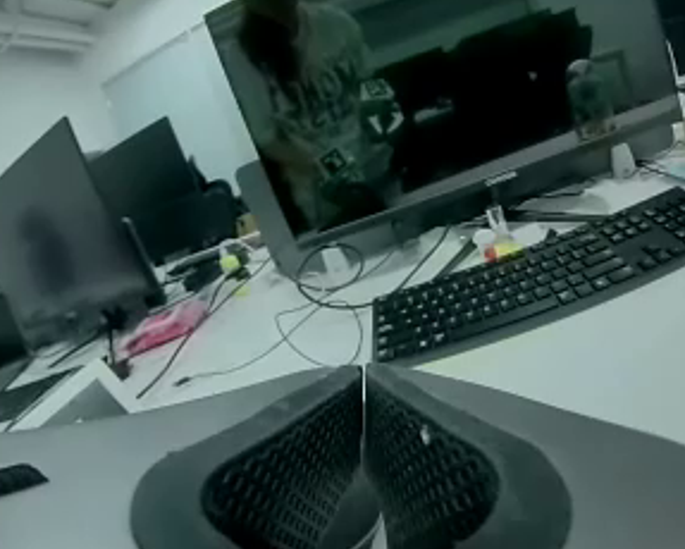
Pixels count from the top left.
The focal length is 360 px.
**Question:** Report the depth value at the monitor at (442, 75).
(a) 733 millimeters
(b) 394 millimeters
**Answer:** (b)

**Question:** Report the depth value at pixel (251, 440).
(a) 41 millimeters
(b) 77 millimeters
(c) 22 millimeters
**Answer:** (b)

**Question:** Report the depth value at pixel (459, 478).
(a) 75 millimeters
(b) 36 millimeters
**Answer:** (a)

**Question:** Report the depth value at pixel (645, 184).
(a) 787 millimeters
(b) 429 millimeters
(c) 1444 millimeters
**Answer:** (b)

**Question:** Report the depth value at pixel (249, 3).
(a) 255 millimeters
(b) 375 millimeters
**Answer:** (b)

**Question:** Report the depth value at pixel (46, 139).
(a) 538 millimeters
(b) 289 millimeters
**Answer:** (a)

